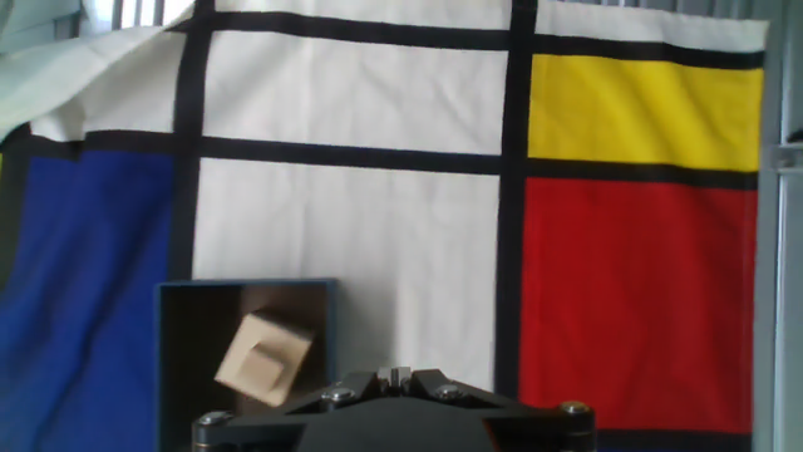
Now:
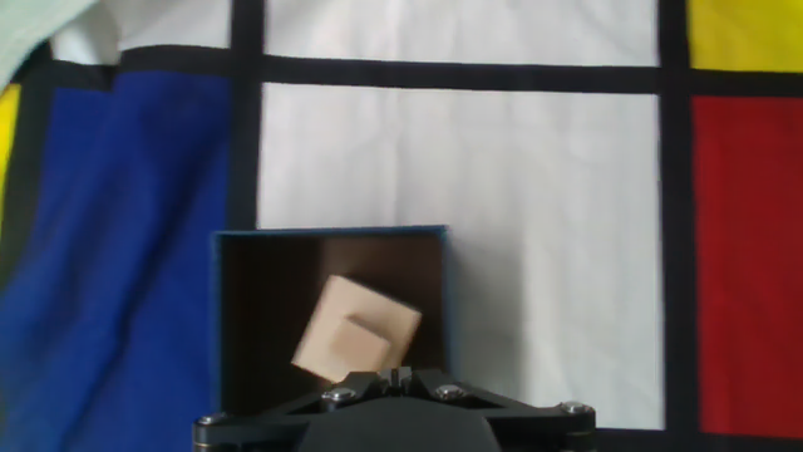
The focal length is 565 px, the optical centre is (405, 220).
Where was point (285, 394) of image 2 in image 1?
[212, 399]
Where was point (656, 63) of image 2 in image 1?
[502, 152]
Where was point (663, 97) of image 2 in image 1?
[504, 177]
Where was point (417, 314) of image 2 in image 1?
[308, 344]
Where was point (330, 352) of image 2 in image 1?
[242, 371]
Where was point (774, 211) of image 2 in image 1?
[581, 265]
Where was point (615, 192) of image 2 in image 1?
[466, 249]
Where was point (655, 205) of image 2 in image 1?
[495, 259]
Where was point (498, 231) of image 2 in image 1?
[379, 277]
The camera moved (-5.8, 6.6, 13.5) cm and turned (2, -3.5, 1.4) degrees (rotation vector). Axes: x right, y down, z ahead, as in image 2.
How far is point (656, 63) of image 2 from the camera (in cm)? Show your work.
In image 1: (502, 152)
Lens distortion: small
Without the rotation = (502, 152) rotated by (-2, 3.5, -1.4) degrees = (536, 168)
Parallax in x = 536 − 656 = -120 px
Pixels from centre = 536 − 405 = 131 px
Depth = (focal length × move right − pixels from centre × move ahead) / parallax = (565 × (-5.8) − 131 × 13.5) / (-120) = (-3277 − 1768.5) / (-120) = -5045.5 / (-120) = 42.0 cm
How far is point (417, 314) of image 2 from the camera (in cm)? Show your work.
In image 1: (308, 344)
Lens distortion: small
Without the rotation = (308, 344) rotated by (-2, 3.5, -1.4) degrees = (346, 366)
Parallax in x = 346 − 417 = -71 px
Pixels from centre = 346 − 405 = -59 px
Depth = (focal length × move right − pixels from centre × move ahead) / parallax = (565 × (-5.8) − (-59) × 13.5) / (-71) = (-3277 − (-796.5)) / (-71) = -2480.5 / (-71) = 34.9 cm
